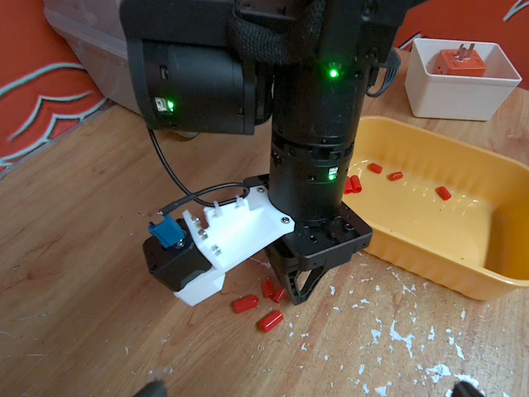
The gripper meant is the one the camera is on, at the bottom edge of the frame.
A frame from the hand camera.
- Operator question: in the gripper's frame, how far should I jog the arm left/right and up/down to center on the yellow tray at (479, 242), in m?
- Right 0.214 m / down 0.078 m
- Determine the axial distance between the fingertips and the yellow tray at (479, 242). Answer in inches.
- ~9.6 in
